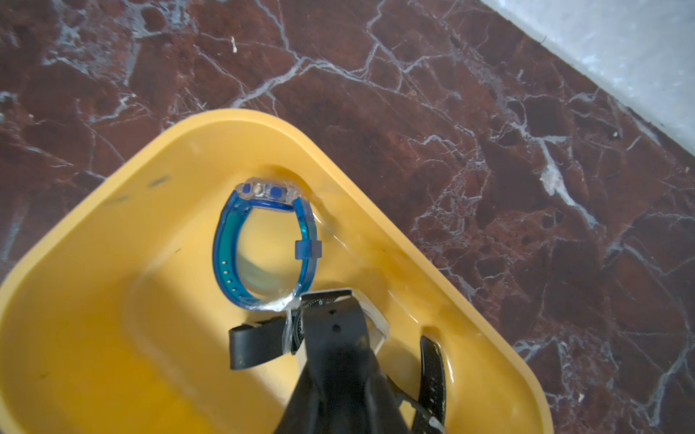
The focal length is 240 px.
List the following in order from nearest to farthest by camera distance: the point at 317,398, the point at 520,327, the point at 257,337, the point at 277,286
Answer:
the point at 317,398 < the point at 257,337 < the point at 277,286 < the point at 520,327

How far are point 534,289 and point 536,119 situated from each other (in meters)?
0.137

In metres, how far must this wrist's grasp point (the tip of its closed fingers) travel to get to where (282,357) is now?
0.089

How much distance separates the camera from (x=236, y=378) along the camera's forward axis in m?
0.161

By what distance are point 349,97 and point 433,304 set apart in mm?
154

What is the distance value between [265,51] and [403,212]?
158mm

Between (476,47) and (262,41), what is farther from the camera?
(476,47)

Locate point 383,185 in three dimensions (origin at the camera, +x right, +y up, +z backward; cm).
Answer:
(3.5, 2.4, -19.1)

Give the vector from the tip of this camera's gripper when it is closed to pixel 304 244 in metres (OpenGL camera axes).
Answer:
(-0.021, 0.037, -0.047)

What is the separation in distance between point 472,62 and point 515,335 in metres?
0.215

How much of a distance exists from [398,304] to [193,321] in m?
0.141

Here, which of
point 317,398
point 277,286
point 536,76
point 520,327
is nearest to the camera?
point 317,398

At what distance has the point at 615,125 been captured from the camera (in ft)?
0.737

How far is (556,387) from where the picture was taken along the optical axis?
7.67 inches

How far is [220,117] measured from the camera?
115 millimetres

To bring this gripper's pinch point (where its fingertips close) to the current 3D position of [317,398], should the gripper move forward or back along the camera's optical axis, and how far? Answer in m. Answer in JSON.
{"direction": "back", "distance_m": 0.029}

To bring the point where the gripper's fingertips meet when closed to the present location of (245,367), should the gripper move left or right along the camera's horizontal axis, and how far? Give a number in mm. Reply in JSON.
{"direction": "left", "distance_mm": 55}

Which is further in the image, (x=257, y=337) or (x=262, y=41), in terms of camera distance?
(x=262, y=41)

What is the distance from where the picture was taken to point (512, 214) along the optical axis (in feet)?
0.667

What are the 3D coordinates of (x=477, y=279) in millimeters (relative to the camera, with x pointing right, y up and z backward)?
(110, -45, -194)

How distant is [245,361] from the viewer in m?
0.142

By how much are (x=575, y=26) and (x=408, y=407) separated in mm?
338

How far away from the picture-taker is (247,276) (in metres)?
0.168

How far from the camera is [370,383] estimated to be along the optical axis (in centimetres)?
6.9

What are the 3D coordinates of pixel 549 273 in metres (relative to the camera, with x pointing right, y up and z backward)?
(0.175, -0.042, -0.203)

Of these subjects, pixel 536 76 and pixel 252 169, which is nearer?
pixel 252 169

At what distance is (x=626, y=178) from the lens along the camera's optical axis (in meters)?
0.221
